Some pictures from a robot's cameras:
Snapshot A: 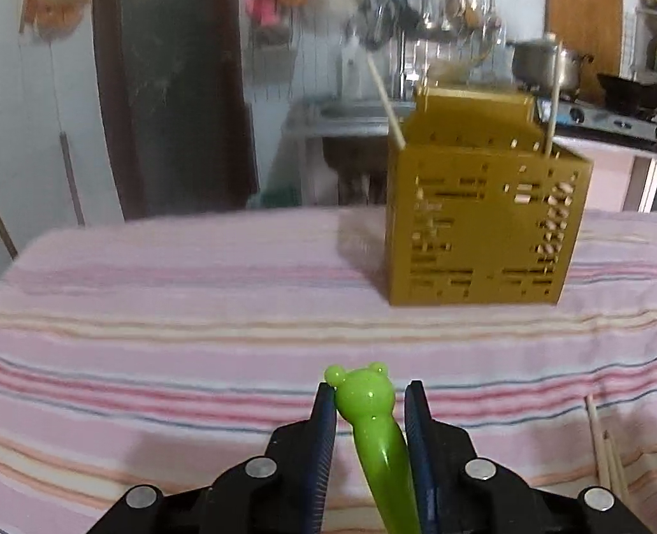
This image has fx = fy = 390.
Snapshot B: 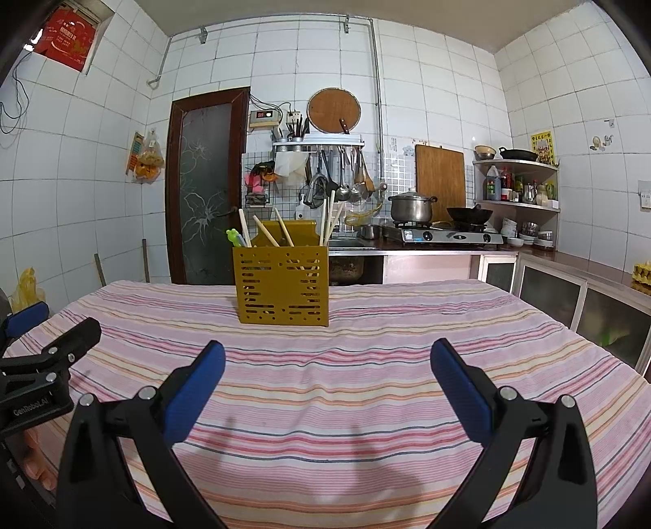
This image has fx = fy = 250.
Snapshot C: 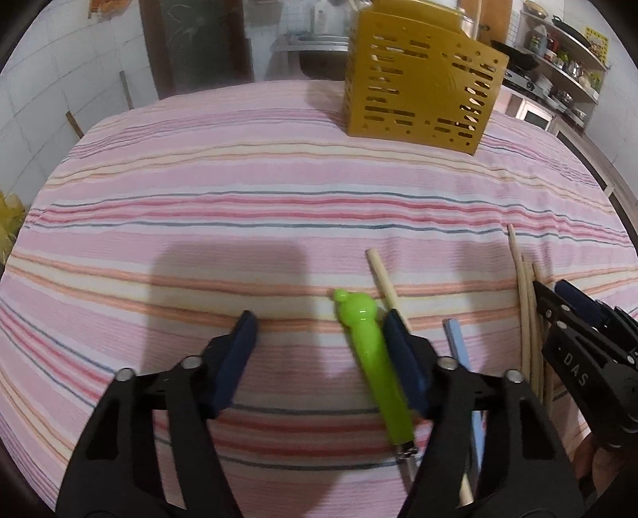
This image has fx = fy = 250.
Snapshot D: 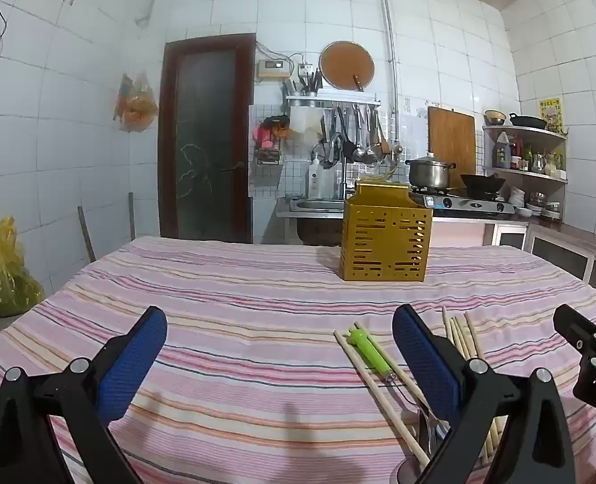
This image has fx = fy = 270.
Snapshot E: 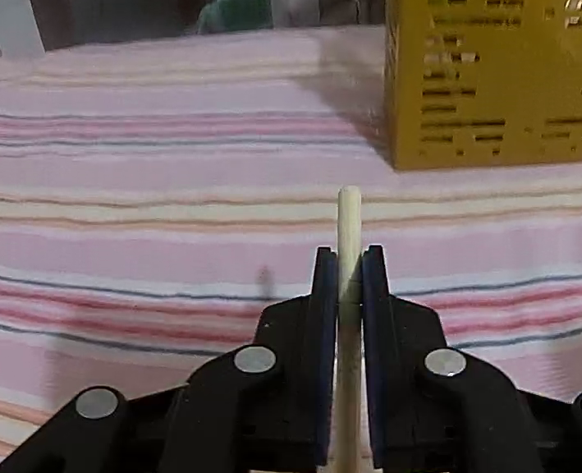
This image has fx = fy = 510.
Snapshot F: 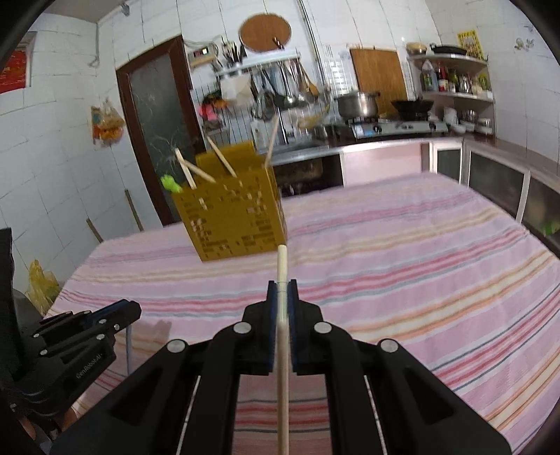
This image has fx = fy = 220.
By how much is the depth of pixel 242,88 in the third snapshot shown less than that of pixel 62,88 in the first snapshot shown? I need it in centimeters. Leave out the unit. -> 100.5
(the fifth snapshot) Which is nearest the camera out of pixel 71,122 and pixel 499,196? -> pixel 499,196
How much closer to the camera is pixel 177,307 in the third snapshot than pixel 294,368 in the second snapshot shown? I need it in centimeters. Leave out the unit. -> 15.8
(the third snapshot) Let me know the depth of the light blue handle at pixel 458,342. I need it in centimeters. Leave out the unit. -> 11.1
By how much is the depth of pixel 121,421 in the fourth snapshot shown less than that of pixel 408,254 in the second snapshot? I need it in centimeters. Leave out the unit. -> 100.1
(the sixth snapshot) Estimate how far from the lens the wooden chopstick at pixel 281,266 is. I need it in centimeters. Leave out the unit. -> 13.5
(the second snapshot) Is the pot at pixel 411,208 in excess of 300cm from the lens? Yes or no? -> no
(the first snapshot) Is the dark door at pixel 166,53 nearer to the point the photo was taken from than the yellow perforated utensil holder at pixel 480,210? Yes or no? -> no
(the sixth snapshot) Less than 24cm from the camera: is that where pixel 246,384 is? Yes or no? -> yes
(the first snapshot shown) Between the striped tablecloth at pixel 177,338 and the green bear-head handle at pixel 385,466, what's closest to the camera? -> green bear-head handle
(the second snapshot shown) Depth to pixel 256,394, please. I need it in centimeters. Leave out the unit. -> 23.0
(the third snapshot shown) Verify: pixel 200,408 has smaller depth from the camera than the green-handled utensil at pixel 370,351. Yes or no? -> yes
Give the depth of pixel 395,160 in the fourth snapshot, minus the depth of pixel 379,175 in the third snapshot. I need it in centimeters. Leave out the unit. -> 147.3
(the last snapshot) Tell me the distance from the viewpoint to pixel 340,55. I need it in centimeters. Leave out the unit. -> 116.6
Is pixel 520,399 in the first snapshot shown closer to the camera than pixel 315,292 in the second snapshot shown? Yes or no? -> yes
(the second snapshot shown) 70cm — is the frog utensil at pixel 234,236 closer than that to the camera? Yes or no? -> yes
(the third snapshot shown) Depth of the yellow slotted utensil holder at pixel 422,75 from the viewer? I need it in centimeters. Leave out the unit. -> 16.4
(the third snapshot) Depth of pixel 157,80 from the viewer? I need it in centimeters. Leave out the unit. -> 101.5
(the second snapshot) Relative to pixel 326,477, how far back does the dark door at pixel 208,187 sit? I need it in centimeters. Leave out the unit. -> 145.0
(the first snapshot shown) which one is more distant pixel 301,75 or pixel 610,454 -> pixel 301,75
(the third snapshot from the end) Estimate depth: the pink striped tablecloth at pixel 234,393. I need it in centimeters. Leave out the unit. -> 20.3
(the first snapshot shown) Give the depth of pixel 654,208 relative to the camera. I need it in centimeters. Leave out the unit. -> 107.1
